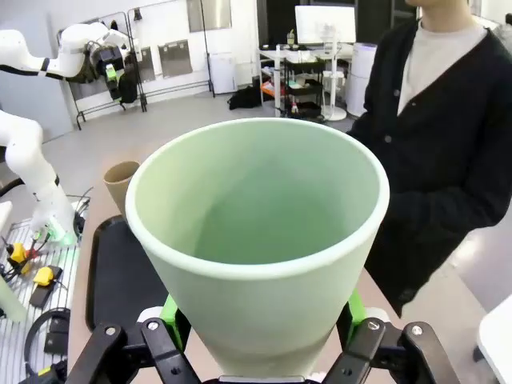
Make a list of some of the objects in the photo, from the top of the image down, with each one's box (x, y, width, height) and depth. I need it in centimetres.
metal clothes rack: [127, 0, 88, 112]; 388.6 cm
white computer monitor: [295, 6, 61, 38]; 254.2 cm
metal clothes rack: [57, 12, 90, 118]; 354.5 cm
white cylindrical bin: [346, 43, 31, 74]; 257.7 cm
white cabinet: [210, 53, 27, 41]; 376.8 cm
black bag: [118, 56, 20, 47]; 342.6 cm
black tray: [286, 79, 37, 17]; 277.1 cm
black bag: [227, 86, 34, 24]; 340.4 cm
black tray: [286, 102, 36, 16]; 297.6 cm
brown paper cup: [103, 161, 37, 57]; 59.3 cm
black tray: [86, 216, 82, 129]; 53.6 cm

